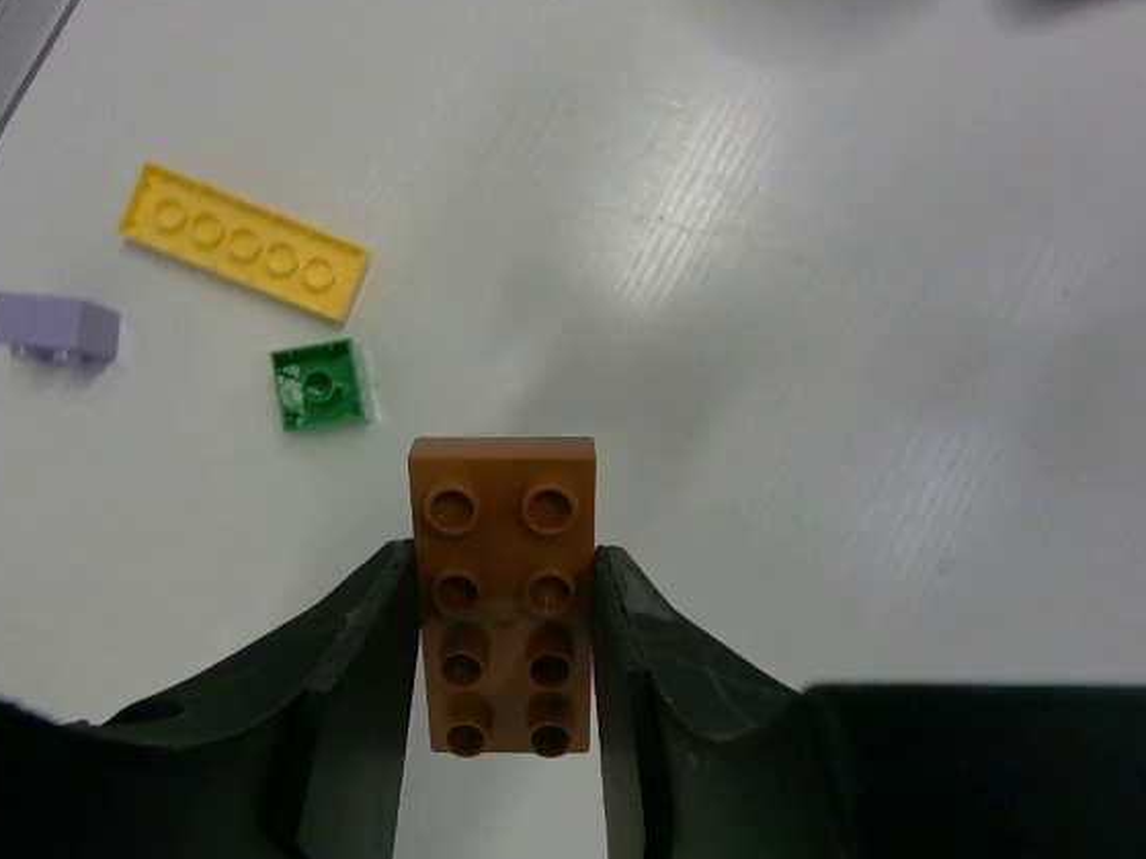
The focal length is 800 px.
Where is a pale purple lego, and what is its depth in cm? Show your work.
Location: (44, 326)
Edge pixels: (53, 360), (59, 295)
Size in the image = √((59 − 53)² + (360 − 295)²) = 65 px
Real size ≈ 2.5 cm
Distance from the camera = focal length × real size ÷ size in the image = 800 × 2.5 ÷ 65 = 30.8 cm
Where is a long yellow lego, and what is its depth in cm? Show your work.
Location: (189, 220)
Edge pixels: (131, 196), (357, 287)
Size in the image = √((357 − 131)² + (287 − 196)²) = 244 px
Real size ≈ 9.7 cm
Distance from the camera = focal length × real size ÷ size in the image = 800 × 9.7 ÷ 244 = 31.8 cm
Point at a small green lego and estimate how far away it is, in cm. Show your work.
Location: (316, 378)
Edge pixels: (276, 393), (361, 379)
Size in the image = √((361 − 276)² + (393 − 379)²) = 86 px
Real size ≈ 3.4 cm
Distance from the camera = focal length × real size ÷ size in the image = 800 × 3.4 ÷ 86 = 31.6 cm
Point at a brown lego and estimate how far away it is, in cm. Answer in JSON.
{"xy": [499, 505], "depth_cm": 13.6}
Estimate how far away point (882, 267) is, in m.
0.34
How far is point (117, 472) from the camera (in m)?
0.33
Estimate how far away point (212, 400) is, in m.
0.33
